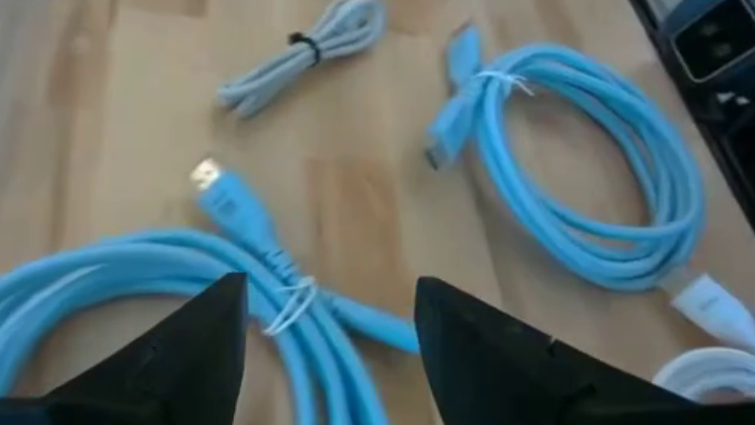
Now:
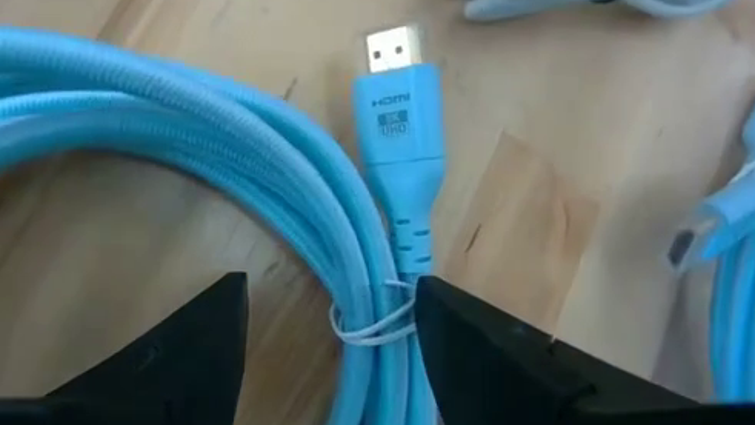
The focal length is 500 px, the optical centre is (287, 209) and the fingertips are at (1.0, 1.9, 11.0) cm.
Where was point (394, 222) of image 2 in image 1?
[262, 256]
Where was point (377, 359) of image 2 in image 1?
[297, 334]
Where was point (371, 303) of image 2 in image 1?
[272, 305]
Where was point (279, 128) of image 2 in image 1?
[176, 243]
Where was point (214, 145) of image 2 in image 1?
[146, 271]
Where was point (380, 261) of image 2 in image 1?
[268, 280]
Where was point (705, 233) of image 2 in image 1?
[436, 146]
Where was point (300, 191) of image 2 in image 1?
[205, 269]
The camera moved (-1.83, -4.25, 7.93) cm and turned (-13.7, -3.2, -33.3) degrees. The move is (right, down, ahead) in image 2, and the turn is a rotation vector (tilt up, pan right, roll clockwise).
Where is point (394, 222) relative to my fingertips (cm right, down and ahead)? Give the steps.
Same point in image 1: (262, 256)
Lens distortion: small
Corrected for the turn = (262, 256) rotated by (13.7, 3.2, 33.3) degrees = (301, 129)
Shift in x = 301 - 394 = -93 px
Pixels from centre = 301 - 287 = 14 px
Depth = (focal length * move right - pixels from centre * move ahead) / shift = (500 * (-1.83) - 14 * 7.93) / (-93) = (-915 - 111.02) / (-93) = -1026.02 / (-93) = 11.0 cm
Right of the camera = (x - centre x) * depth / focal length = (394 - 287) * 11.0 / 500 = 2.4 cm
Down from the camera = (y - centre y) * depth / focal length = (222 - 209) * 11.0 / 500 = 0.3 cm
From the fingertips = (right, down, depth) - fingertips = (2.4, 0.3, 11.0) - (1.0, 1.9, 11.0) = (1.4, -1.6, 0.0) cm
Between the fingers? maybe
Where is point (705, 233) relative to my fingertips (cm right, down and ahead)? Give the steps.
Same point in image 1: (436, 146)
Lens distortion: small
Corrected for the turn = (436, 146) rotated by (13.7, 3.2, 33.3) degrees = (518, 132)
Shift in x = 518 - 705 = -187 px
Pixels from centre = 518 - 287 = 231 px
Depth = (focal length * move right - pixels from centre * move ahead) / shift = (500 * (-1.83) - 231 * 7.93) / (-187) = (-915 - 1831.83) / (-187) = -2746.83 / (-187) = 14.7 cm
Right of the camera ≈ 12.5 cm
Down from the camera ≈ 0.7 cm
From the fingertips = (right, down, depth) - fingertips = (12.5, 0.7, 14.7) - (1.0, 1.9, 11.0) = (11.5, -1.2, 3.7) cm
Between the fingers? no
